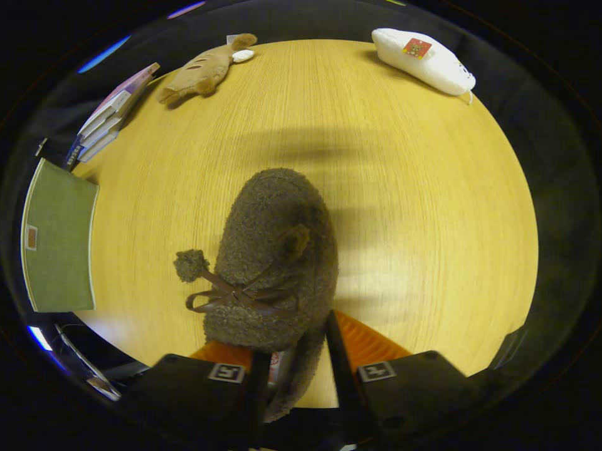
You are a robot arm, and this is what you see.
The range from the camera to pixel (307, 136) is 0.201 m.
Out of pixel (456, 137) and pixel (434, 361), closest to the camera is pixel (434, 361).
The distance from the camera to the wooden table at (399, 187) is 0.178 m.
In the comparison between pixel (266, 113) and pixel (367, 316), the closer to the camera is pixel (367, 316).
Of pixel (453, 264) and pixel (169, 105), the shallower in depth is pixel (453, 264).
The actual distance between pixel (169, 105) and the wooden table at (399, 187) is close to 0.418 m.
